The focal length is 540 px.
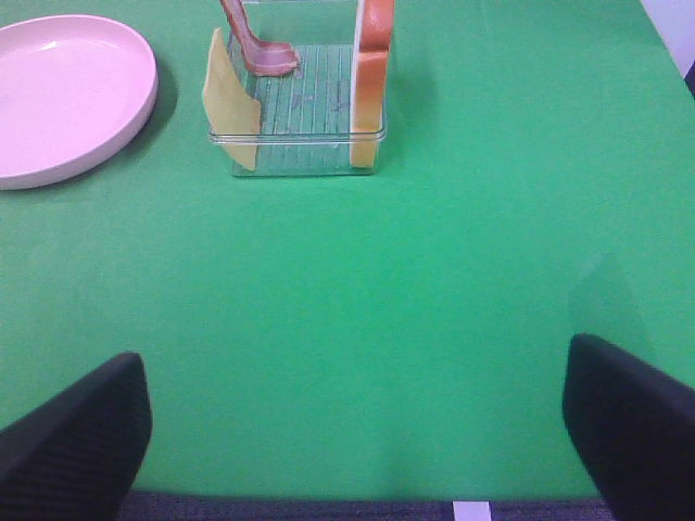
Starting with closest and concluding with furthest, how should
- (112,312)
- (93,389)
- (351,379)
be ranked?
1. (93,389)
2. (351,379)
3. (112,312)

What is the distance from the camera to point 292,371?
13.24 inches

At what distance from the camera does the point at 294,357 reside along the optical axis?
13.45 inches

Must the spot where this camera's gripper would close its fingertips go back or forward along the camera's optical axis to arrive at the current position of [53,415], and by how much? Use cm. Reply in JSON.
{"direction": "back", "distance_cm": 3.0}

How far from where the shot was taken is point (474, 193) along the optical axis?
1.348 ft

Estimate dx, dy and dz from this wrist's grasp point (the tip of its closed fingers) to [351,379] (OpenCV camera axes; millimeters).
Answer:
(2, 53, 212)

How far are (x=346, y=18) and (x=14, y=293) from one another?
389 millimetres

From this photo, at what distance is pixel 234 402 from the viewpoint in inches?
12.88

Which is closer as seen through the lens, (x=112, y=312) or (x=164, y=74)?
(x=112, y=312)

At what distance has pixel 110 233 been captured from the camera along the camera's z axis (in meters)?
0.399

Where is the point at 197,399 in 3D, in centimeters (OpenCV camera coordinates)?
(-9.0, 9.5, 32.8)

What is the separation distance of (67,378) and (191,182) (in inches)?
6.46

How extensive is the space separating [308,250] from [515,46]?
11.34 inches

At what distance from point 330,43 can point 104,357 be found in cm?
35.1

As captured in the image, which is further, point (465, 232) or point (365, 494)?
point (465, 232)

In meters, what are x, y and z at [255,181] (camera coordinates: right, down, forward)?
(-0.072, -0.047, 0.423)

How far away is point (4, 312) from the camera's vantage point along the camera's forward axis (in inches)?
14.39

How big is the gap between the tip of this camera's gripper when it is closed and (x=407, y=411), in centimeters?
21.5

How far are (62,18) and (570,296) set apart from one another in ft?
1.665

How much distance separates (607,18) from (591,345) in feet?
1.693

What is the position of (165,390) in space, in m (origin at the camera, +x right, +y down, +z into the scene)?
(-0.111, 0.090, 0.332)

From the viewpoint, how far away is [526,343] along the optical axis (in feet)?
1.124

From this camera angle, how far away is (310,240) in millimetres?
391

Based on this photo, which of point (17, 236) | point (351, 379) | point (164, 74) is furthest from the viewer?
point (164, 74)

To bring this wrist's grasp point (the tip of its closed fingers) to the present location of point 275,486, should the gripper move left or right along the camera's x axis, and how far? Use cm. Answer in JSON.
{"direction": "left", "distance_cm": 4.0}

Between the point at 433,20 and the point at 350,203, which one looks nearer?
the point at 350,203

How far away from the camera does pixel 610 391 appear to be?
0.102 meters
